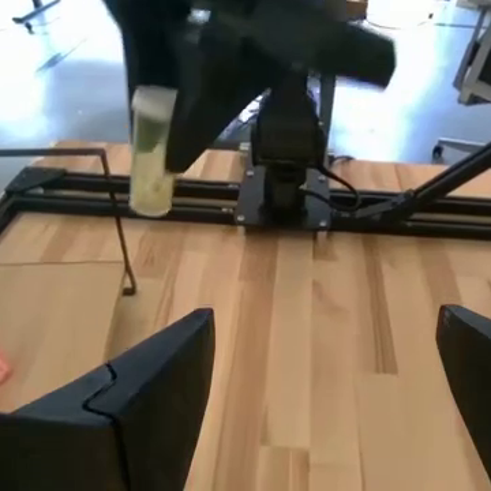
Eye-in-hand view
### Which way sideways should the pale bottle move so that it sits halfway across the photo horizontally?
right

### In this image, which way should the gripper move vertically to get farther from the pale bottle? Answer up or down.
down

